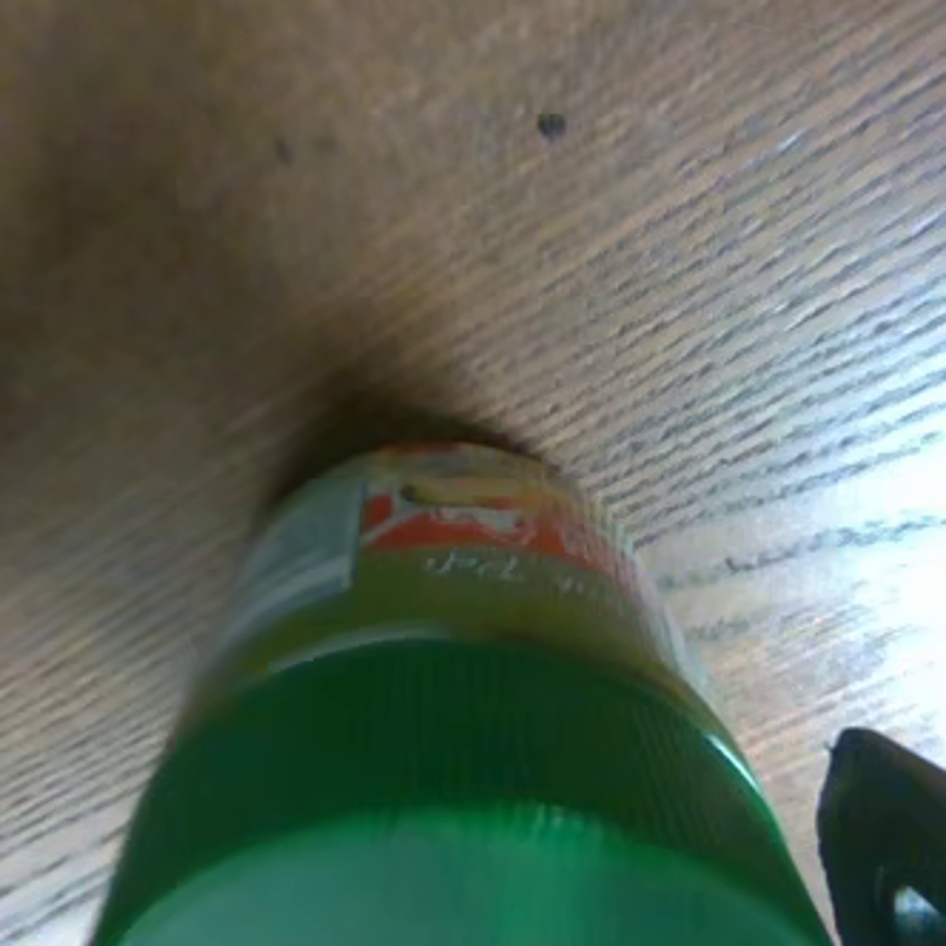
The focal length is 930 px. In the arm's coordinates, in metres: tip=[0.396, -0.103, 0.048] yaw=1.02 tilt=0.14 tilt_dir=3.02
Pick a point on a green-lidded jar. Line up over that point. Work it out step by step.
Green-lidded jar: pixel (457, 785)
Going straight down, the gripper lands at: (373, 552)
Error right in the picture ≈ 0.010 m
Error up in the picture ≈ 0.018 m, after correcting for the viewing angle (in raw pixels, the point is below the landing spot)
Picture right, in the arm's axes = (cos(yaw), sin(yaw)) = (cos(1.02), sin(1.02)) = (0.523, 0.852)
Picture up, in the arm's axes = (-sin(yaw), cos(yaw)) = (-0.852, 0.523)
Move = error right · picture right + error up · picture up = 0.010 · (0.523, 0.852) + 0.018 · (-0.852, 0.523) = (-0.010, 0.018) m
Goal = tip + move = (0.396, -0.103) + (-0.010, 0.018) = (0.386, -0.085) m
Length of the move = √((-0.010)² + 0.018²) = 0.021 m
Lined up before the move (within 0.02 m)? 0.021 ≥ 0.02, so no
